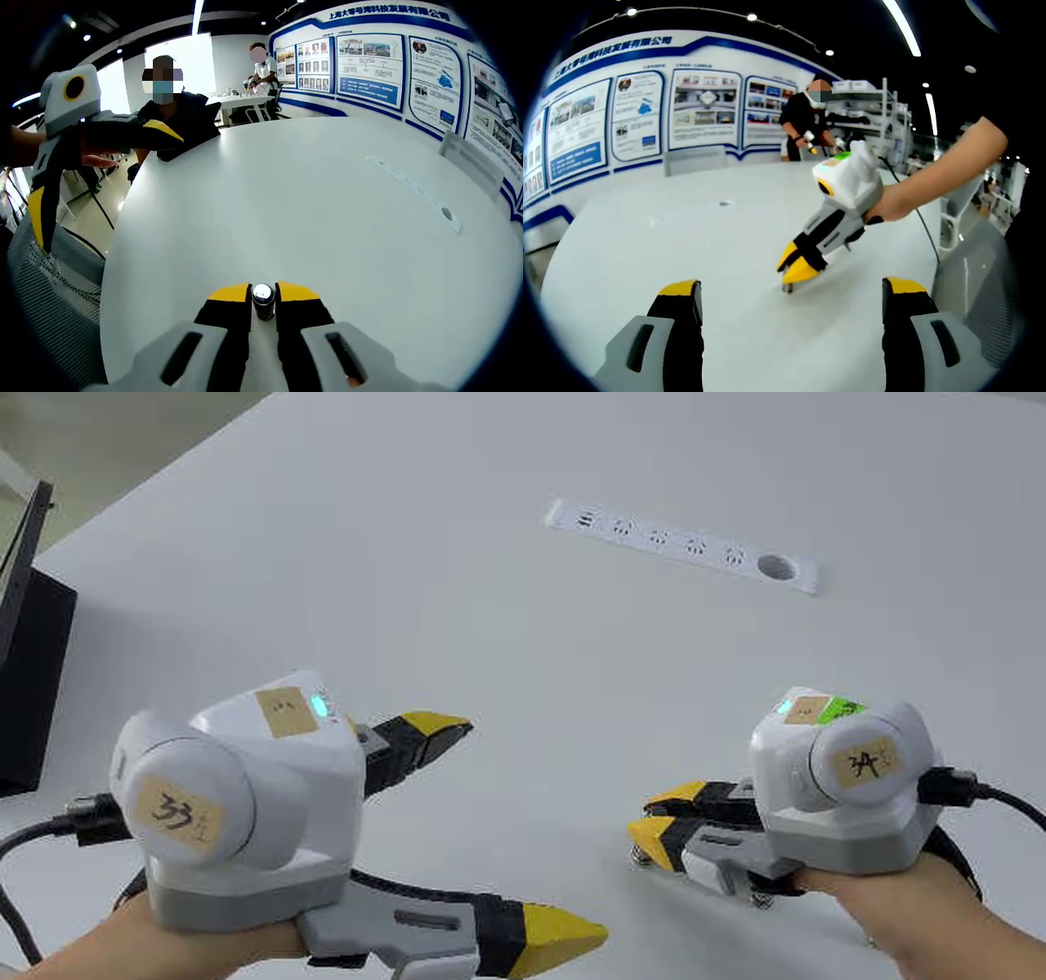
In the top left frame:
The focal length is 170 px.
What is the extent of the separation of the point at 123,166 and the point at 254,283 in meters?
3.899

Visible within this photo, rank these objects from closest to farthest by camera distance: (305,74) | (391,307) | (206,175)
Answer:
(391,307) < (206,175) < (305,74)

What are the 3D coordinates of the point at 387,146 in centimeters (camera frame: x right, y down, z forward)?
(41.9, -18.9, 45.6)

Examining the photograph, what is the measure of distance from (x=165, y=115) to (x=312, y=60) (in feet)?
9.934

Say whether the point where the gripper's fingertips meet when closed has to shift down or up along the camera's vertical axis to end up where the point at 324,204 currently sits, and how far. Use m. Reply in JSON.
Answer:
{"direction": "up", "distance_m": 0.058}

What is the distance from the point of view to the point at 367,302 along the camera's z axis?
12.8cm

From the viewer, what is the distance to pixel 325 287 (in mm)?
150

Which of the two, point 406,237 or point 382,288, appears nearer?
point 382,288

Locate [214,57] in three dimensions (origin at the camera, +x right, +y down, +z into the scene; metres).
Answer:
(-1.234, -3.508, 2.949)

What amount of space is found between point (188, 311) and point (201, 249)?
79 millimetres

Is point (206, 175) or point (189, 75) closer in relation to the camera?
point (206, 175)

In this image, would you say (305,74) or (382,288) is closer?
(382,288)

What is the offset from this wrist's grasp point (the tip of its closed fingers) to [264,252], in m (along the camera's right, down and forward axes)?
(-0.004, -0.005, 0.064)

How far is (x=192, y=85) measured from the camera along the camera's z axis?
3180mm

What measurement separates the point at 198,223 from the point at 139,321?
0.515ft

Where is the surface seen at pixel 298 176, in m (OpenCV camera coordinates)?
(0.062, -0.046, 0.310)

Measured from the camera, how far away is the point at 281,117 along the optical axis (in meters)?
3.930

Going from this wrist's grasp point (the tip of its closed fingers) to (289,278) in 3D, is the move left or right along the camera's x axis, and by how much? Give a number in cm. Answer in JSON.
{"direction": "right", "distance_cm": 2.1}

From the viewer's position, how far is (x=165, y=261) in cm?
17.8

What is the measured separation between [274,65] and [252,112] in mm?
926

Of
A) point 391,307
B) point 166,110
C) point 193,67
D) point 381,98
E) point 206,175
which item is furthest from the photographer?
point 193,67

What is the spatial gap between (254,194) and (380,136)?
60.0 cm

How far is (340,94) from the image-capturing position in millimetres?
2123

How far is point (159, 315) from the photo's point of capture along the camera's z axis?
0.408ft

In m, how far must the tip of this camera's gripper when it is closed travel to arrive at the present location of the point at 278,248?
0.069

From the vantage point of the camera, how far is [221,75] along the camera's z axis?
3298mm

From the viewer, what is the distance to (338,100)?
7.276 feet
